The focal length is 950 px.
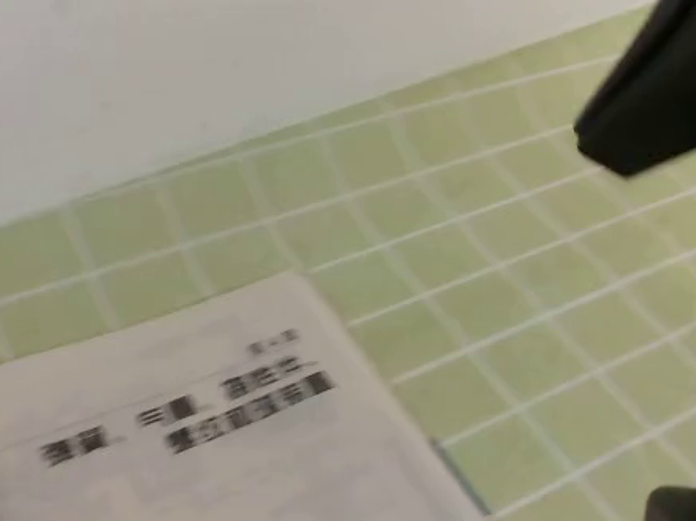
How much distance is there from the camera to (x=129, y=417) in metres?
0.444

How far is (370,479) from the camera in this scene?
0.430 m

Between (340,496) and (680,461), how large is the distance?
174 millimetres

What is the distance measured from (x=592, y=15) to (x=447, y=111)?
0.123 m

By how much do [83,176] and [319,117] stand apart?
0.156 meters

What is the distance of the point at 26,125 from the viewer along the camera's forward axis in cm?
45.0

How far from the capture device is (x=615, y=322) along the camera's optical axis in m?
0.539

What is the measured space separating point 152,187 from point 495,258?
20.2 cm

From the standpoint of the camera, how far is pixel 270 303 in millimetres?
514

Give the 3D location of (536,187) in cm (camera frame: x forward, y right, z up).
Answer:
(62.2, 12.1, 4.7)

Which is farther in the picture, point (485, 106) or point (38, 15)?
point (485, 106)

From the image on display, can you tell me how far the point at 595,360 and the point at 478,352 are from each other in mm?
64

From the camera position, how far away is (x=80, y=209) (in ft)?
1.710

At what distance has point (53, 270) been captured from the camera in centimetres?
50.5

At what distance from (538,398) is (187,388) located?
0.585 feet

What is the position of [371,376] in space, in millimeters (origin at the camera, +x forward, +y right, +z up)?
(486, 12, -59)

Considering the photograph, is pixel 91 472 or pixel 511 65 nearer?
pixel 91 472

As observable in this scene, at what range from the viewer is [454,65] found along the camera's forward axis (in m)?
0.620

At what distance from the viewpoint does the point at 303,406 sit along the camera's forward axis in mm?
459

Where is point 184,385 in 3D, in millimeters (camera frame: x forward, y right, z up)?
(461, -79, -61)
